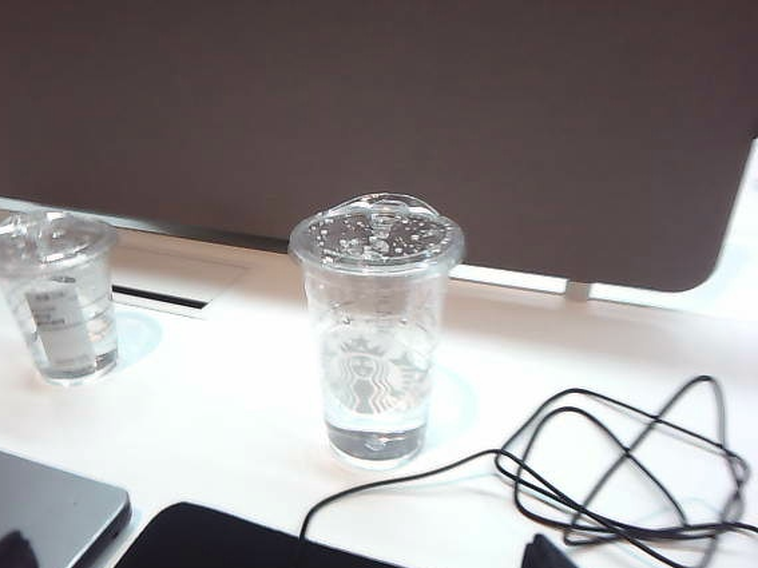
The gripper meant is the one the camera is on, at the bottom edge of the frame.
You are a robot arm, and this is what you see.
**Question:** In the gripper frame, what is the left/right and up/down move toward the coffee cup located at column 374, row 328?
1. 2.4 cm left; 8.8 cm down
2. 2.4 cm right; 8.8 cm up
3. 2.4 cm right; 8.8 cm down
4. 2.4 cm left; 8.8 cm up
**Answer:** 3.

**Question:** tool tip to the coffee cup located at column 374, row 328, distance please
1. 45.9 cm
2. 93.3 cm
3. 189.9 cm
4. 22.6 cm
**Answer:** 4.

